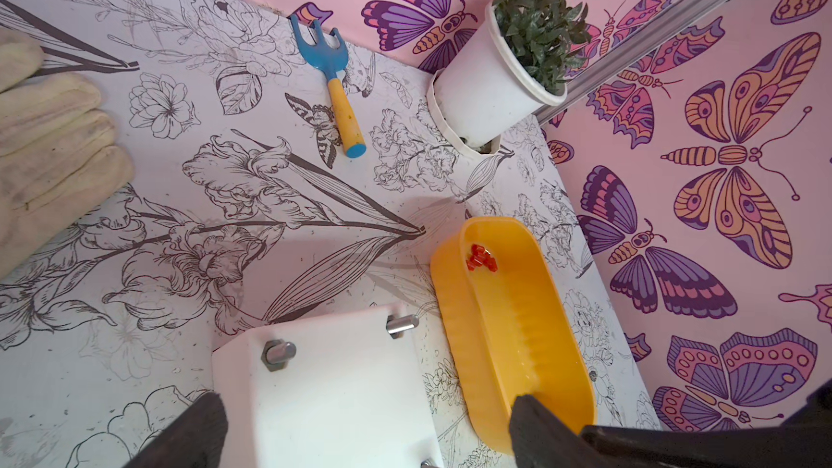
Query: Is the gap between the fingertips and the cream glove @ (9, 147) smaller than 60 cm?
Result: Yes
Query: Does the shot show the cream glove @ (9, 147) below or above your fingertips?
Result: The cream glove @ (9, 147) appears above the fingertips in the shot.
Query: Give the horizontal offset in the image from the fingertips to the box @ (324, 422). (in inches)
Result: Approximately 0.9 in to the left.
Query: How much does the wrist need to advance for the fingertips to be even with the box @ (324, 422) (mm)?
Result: Looks like 45 mm.
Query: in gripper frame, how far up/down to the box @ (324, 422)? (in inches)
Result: The gripper should go 2.8 in down.
